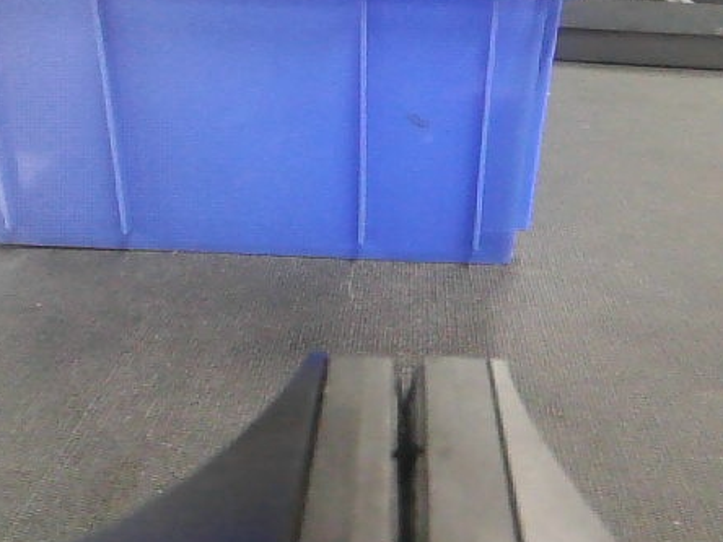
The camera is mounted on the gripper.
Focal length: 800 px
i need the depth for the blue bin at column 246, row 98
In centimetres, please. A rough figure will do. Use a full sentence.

The z-distance from the camera to the blue bin at column 246, row 98 is 43 centimetres.

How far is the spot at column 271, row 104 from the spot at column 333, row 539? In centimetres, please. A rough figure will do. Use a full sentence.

The 3D distance between the spot at column 271, row 104 and the spot at column 333, row 539 comes to 37 centimetres.

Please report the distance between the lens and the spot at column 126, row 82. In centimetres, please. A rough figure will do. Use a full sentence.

Looking through the camera, the spot at column 126, row 82 is about 42 centimetres away.

